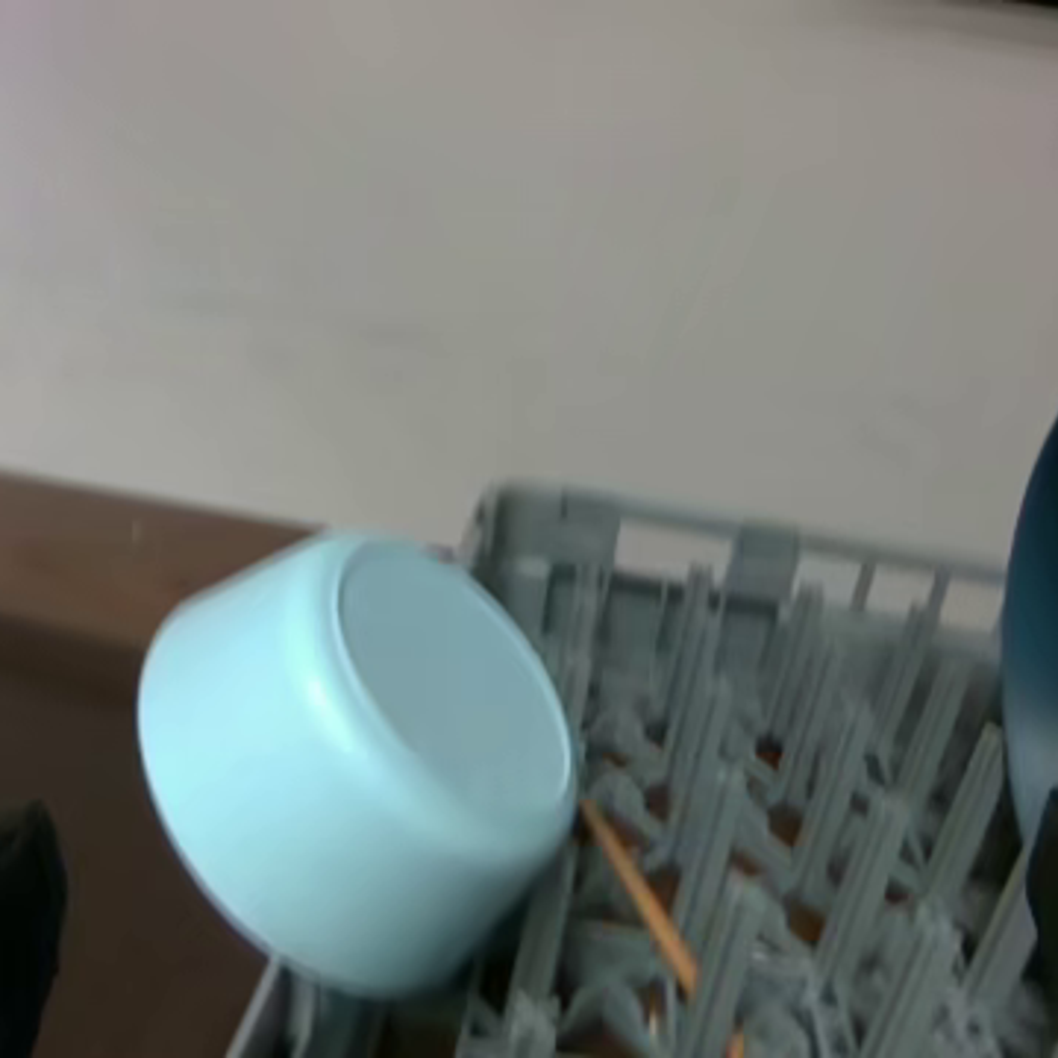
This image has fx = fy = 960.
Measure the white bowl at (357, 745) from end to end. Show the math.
True size ≈ 10.5 cm
Endpoints: (198, 597), (507, 907)
Size in the image = √((507 - 198)² + (907 - 597)²) = 438 px
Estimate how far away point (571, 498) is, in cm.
49.9
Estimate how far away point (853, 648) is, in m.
0.49
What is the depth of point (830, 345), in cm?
57.2
